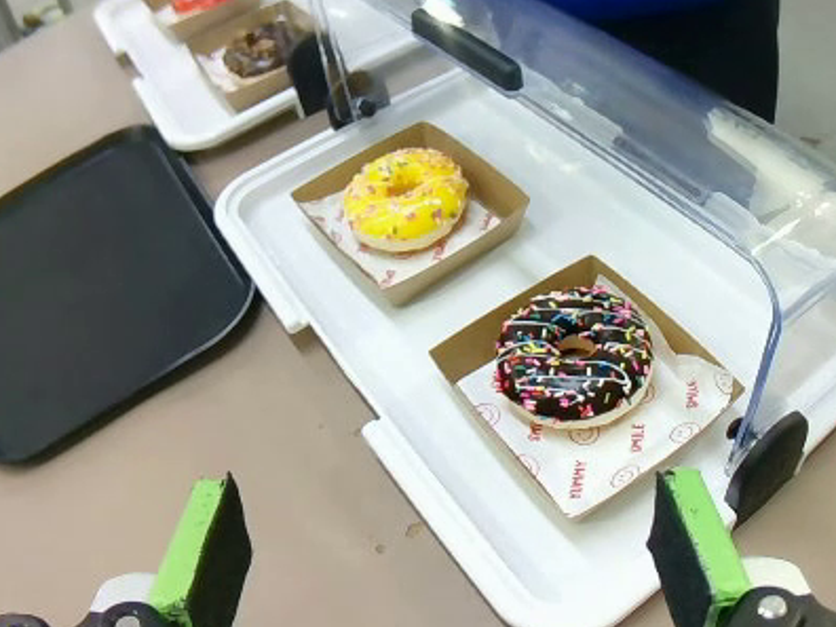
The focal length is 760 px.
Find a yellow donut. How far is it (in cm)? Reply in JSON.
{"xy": [408, 197], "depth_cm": 55.4}
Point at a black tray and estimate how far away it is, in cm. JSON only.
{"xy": [96, 281], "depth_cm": 58.1}
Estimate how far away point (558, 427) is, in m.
0.427
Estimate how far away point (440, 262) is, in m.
0.522
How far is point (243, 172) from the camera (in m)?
0.657
